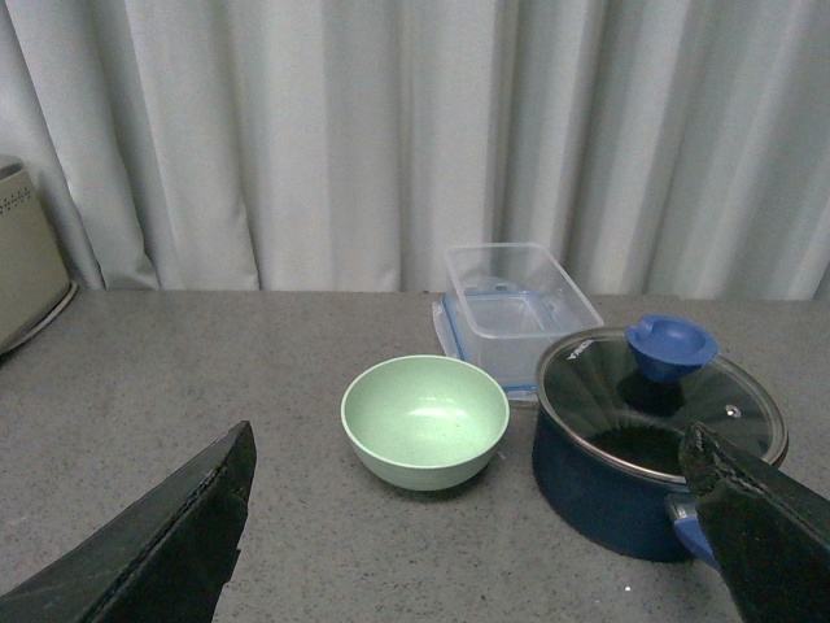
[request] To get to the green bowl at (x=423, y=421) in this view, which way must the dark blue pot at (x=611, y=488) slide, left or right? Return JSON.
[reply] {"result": "left"}
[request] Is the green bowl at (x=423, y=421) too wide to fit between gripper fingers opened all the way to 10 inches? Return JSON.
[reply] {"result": false}
